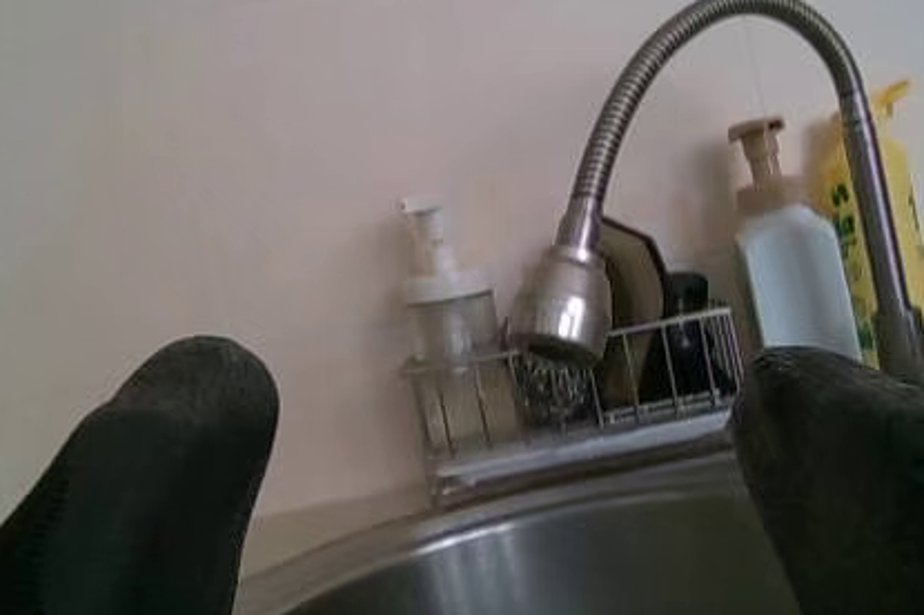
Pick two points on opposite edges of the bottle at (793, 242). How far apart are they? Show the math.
Real size ≈ 5.4 cm
Edge pixels: (740, 255), (833, 233)
Size in the image = sqrt((833 - 740)^2 + (255 - 233)^2) = 96 px
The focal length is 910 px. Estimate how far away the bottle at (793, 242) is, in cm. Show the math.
Depth = focal length * real size / size in the image = 910 * 5.4 / 96 = 51.2 cm
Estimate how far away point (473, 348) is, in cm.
56.3
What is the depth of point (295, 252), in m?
0.612
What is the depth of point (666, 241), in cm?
60.0
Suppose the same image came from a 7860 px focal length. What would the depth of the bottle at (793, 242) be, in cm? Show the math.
Depth = focal length * real size / size in the image = 7860 * 5.4 / 96 = 442.1 cm
